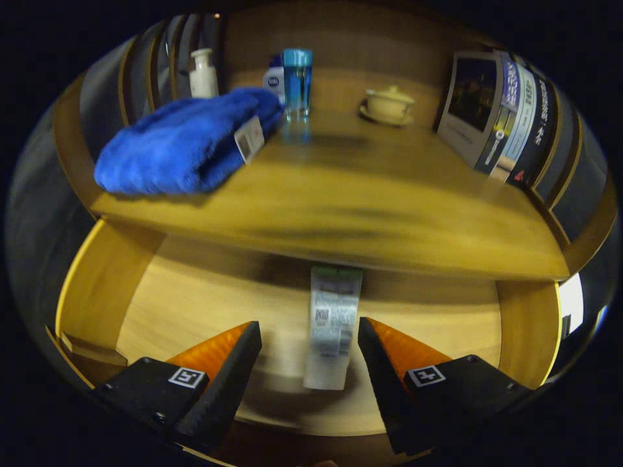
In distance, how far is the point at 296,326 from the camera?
0.19 m

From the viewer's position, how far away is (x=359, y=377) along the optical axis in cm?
15.5

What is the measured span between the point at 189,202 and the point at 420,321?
0.829ft

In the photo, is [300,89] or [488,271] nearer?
[488,271]

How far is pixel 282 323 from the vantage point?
192 mm

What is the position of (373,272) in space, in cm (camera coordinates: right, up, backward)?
(6.9, -4.9, -22.5)

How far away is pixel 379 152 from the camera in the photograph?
0.21 meters

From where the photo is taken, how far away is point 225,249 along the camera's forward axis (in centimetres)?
24.7

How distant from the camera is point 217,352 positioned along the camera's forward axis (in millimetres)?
90

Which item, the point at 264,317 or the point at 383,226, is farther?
the point at 264,317

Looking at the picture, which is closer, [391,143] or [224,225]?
[224,225]

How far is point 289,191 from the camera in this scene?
151 millimetres

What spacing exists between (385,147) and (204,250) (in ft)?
0.86

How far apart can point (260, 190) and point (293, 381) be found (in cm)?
19.5

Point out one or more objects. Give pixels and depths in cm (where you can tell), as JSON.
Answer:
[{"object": "folded blue towel", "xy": [186, 143], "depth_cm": 11.0}, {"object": "saucer", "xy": [388, 120], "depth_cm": 27.5}, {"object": "pale tube", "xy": [332, 328]}, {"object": "drawer", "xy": [104, 292]}, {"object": "white pump bottle", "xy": [202, 74]}, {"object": "wooden countertop", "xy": [359, 201], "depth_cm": 14.6}]

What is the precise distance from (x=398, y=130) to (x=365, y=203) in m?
0.23

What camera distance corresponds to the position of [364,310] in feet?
0.64

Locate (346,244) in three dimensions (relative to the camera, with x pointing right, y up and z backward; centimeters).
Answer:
(2.0, -0.7, -12.0)
